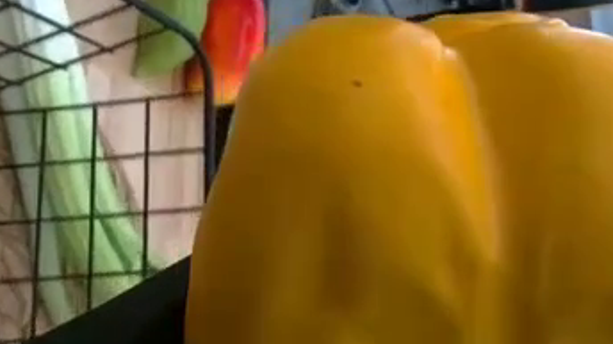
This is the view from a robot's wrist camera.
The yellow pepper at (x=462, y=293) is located 4.6 cm from the end effector's fingertips.
